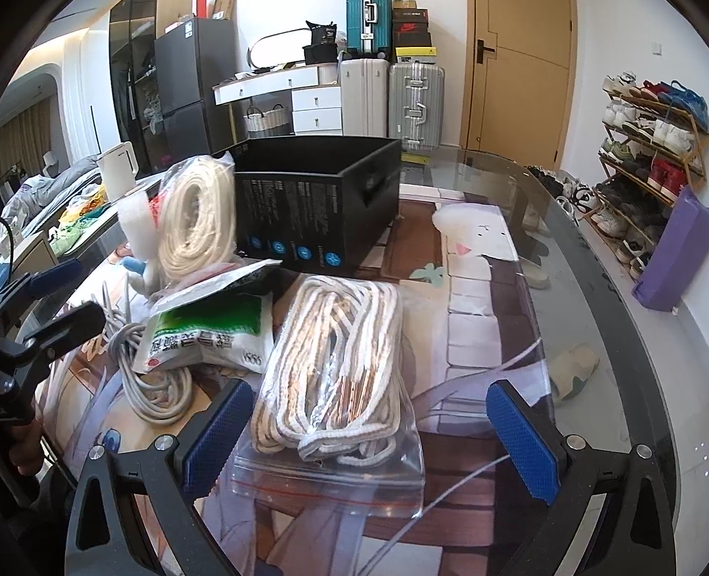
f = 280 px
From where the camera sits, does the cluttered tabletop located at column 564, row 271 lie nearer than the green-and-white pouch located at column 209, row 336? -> no
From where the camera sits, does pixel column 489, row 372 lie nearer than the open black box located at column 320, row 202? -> yes
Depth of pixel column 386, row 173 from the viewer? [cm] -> 20.6 cm
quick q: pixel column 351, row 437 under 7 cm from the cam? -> no
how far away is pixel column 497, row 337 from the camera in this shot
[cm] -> 14.9 cm
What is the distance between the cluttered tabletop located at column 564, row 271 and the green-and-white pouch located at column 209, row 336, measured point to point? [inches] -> 10.9 in
